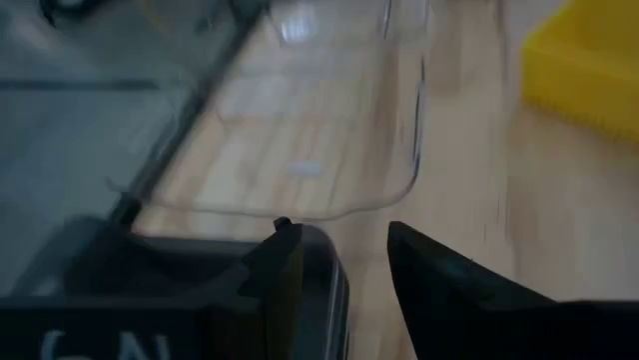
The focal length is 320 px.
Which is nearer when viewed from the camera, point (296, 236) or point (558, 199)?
point (296, 236)

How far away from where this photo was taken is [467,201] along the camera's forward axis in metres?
0.286

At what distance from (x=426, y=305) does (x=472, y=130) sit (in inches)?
11.54

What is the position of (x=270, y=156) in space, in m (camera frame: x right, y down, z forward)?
(-0.058, -0.029, 0.365)

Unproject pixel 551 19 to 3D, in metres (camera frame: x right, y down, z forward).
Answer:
(0.212, -0.150, 0.295)

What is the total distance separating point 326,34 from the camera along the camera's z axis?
1.542 ft

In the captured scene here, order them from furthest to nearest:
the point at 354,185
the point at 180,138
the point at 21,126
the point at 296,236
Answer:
the point at 21,126
the point at 180,138
the point at 354,185
the point at 296,236

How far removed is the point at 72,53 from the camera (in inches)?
104.99

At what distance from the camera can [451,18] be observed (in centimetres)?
44.1

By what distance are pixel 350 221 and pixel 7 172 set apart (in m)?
2.502

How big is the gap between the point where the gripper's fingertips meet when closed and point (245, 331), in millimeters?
67

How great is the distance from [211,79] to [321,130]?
19.7 cm

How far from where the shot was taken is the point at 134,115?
77.24 inches

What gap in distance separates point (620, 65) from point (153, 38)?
2.885 m

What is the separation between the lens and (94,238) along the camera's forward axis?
22.0cm

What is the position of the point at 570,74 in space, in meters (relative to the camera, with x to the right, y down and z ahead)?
(0.221, -0.096, 0.284)

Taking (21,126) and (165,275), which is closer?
(165,275)

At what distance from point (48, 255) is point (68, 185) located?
1936 millimetres

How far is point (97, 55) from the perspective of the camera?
254.0 centimetres

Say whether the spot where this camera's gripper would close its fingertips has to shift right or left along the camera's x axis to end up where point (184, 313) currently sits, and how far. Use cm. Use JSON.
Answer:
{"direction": "left", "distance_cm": 2.5}

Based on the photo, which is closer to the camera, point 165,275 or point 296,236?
point 296,236

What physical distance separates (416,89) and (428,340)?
0.348 meters

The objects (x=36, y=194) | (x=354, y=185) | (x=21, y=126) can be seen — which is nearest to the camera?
(x=354, y=185)

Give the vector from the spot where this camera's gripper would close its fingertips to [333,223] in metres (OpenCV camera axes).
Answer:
(0.001, 0.019, 0.192)

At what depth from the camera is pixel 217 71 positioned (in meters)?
0.458

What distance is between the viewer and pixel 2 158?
2003 mm

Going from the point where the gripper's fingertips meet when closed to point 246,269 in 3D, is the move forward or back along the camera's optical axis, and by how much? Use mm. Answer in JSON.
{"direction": "back", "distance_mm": 39}
